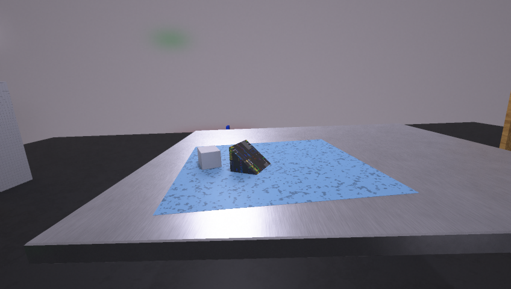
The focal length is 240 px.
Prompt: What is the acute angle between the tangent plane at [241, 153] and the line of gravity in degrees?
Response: approx. 49 degrees

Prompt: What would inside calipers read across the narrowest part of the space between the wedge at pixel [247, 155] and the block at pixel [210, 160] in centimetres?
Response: approx. 3.5 centimeters

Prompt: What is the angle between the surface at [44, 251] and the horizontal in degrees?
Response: approx. 90 degrees

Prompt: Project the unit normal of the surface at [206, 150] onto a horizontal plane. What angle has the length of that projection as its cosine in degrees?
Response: approx. 88 degrees

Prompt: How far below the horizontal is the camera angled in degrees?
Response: approx. 13 degrees

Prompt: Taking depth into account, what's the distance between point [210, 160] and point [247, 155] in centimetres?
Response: approx. 8.6 centimeters

